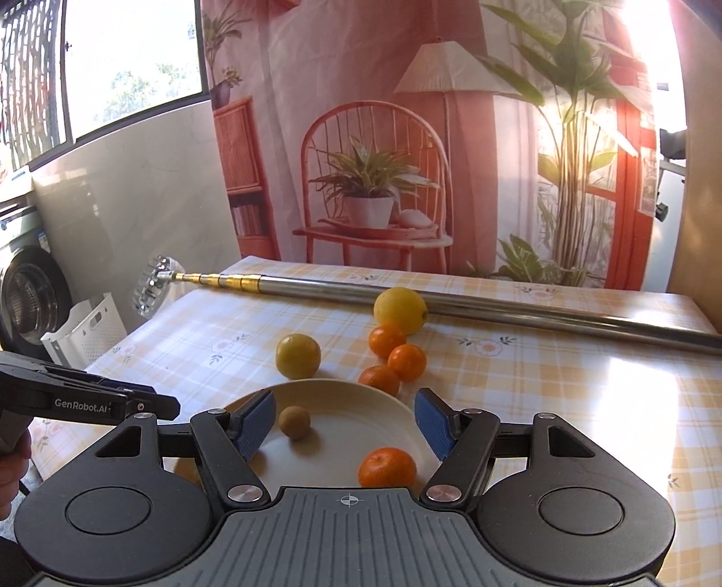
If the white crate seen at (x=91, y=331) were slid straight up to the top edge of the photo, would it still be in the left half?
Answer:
yes
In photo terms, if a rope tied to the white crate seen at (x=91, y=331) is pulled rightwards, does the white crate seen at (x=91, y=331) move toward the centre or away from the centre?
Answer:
toward the centre
